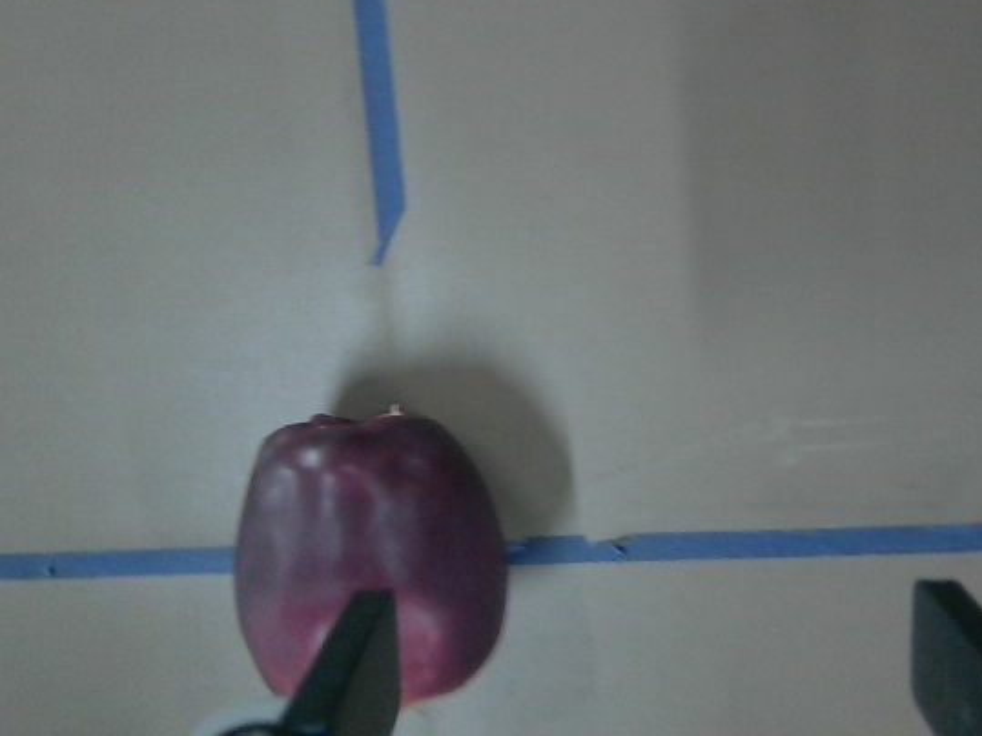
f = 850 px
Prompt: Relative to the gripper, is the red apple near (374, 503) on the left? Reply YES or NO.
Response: YES

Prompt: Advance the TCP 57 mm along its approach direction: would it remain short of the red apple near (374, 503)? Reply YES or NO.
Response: YES

